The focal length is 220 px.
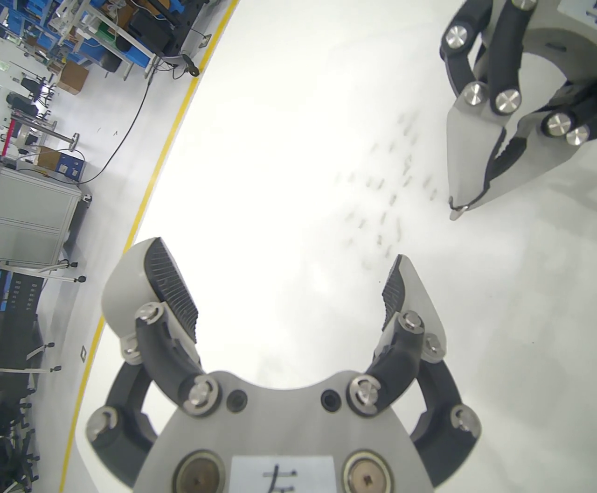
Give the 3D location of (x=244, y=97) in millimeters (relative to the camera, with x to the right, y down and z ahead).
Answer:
(-60, -196, 288)

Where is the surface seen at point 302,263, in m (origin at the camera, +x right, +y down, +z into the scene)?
(0.012, 0.015, 0.210)

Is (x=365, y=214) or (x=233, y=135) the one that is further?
(x=233, y=135)

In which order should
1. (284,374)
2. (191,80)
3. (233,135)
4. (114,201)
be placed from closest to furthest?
(284,374) < (233,135) < (191,80) < (114,201)

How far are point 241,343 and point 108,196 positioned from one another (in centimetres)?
263.6

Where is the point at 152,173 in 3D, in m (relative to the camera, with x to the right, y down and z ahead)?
(-1.107, -0.586, 1.755)

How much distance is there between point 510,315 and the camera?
0.445 feet

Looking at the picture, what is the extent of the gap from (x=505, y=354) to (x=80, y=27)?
4029mm

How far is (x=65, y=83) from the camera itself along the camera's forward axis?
3831 millimetres

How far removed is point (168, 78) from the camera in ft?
6.330

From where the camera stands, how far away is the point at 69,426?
186.6cm

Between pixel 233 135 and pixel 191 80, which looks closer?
pixel 233 135

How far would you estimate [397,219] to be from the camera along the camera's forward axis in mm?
176

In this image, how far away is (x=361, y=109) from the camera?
20.6cm

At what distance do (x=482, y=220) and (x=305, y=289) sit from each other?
0.471 ft

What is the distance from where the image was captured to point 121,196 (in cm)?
196.8

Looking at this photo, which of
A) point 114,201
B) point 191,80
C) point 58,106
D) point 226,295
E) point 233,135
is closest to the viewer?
point 226,295

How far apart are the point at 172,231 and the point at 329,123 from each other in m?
0.247

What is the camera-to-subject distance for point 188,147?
328mm

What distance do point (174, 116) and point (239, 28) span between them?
1.796 m

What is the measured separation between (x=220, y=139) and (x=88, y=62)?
638.0cm

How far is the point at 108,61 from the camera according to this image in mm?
2839

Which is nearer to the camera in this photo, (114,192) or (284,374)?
(284,374)
